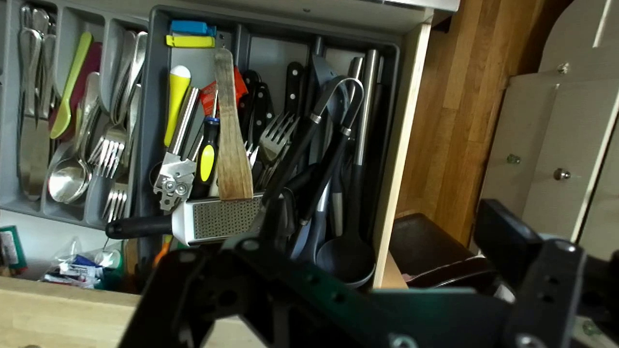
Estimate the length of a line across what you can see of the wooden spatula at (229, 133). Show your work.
Physical size ~ 20.6 cm
Edge pixels: (220, 48), (237, 199)
Apparent size = sqrt((237 - 220)**2 + (199 - 48)**2) = 152 px
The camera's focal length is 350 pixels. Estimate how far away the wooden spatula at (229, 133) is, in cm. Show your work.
Depth = focal length * physical size / apparent size = 350 * 20.6 / 152 = 47.4 cm
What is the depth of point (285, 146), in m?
0.496
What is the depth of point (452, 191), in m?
1.284
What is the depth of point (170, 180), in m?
0.497
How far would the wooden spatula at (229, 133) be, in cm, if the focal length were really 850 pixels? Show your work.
Depth = focal length * physical size / apparent size = 850 * 20.6 / 152 = 115.2 cm
